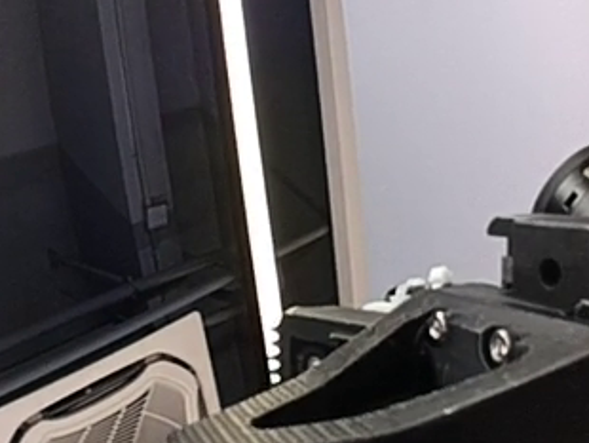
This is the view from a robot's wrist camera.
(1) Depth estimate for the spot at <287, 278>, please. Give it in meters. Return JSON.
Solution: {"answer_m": 2.72}
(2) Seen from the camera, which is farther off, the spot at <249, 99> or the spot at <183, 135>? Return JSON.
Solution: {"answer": "spot at <183, 135>"}
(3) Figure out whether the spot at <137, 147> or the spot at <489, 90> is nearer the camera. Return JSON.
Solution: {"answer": "spot at <489, 90>"}
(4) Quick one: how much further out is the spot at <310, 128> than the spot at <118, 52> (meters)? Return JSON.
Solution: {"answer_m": 0.50}
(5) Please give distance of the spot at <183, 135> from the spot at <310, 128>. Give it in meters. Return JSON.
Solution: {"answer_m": 0.55}
